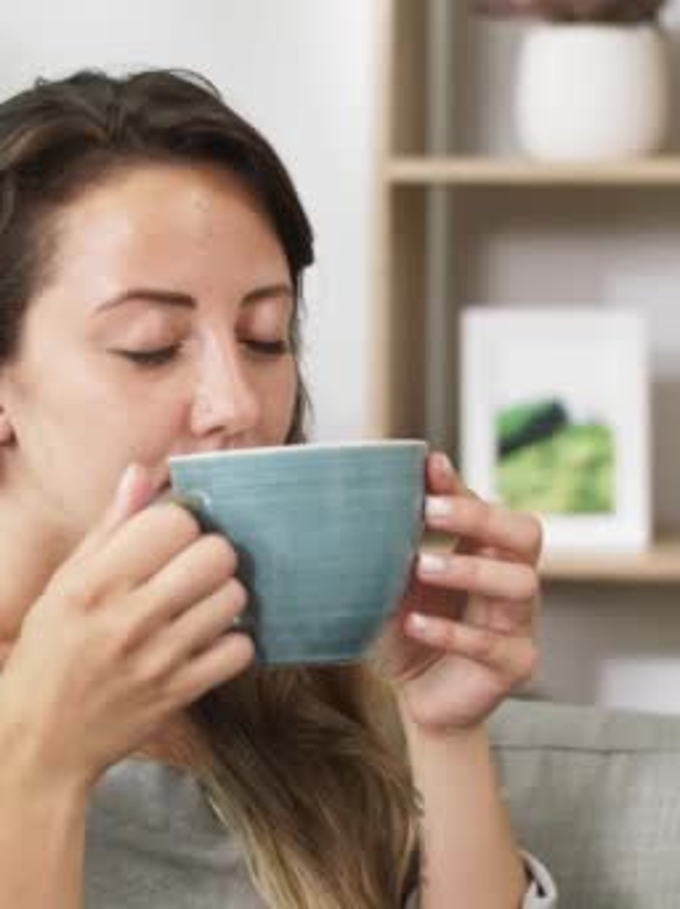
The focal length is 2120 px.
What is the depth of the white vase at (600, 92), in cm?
248.4
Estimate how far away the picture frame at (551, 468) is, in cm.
252.0
